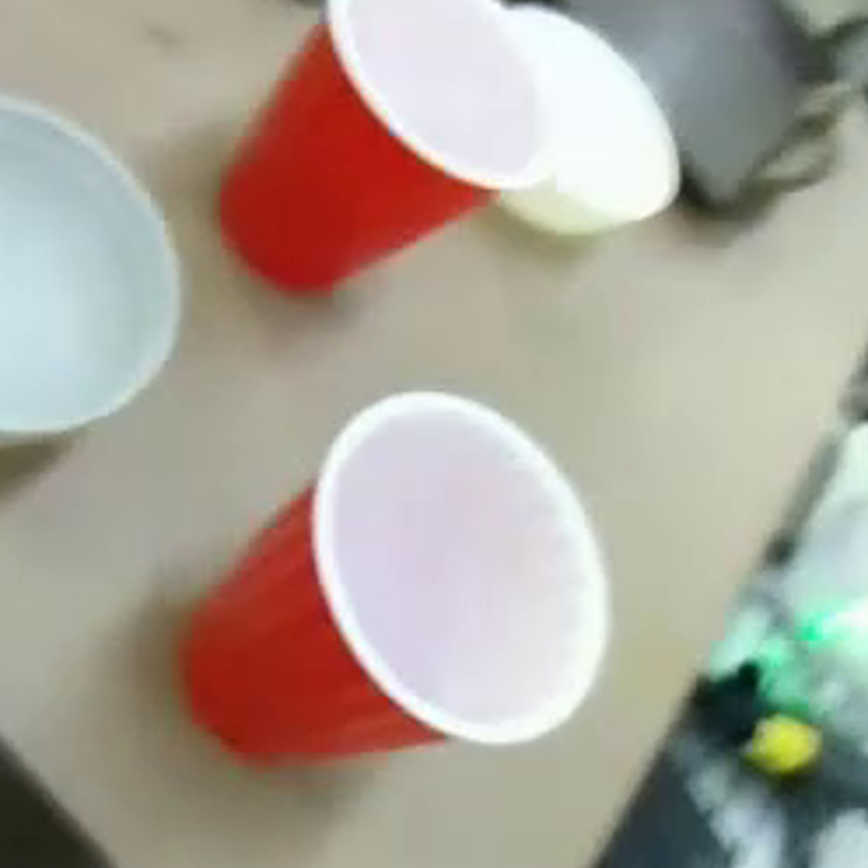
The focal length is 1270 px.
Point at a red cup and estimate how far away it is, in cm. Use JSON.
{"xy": [400, 117], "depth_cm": 39.4}
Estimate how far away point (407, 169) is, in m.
0.390
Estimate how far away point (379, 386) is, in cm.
48.8
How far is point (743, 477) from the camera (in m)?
0.621
